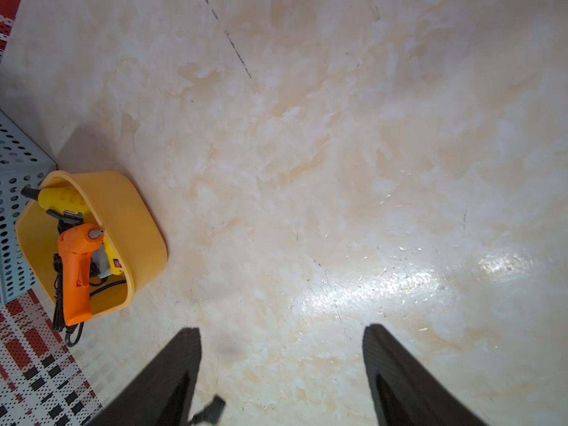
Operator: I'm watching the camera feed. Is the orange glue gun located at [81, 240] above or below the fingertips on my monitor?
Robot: above
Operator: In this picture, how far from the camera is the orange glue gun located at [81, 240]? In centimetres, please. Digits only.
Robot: 27.5
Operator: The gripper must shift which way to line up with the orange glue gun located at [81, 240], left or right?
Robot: left
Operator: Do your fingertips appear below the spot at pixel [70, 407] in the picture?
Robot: no
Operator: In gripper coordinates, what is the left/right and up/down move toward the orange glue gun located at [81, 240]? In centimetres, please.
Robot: left: 22.8, then down: 6.4
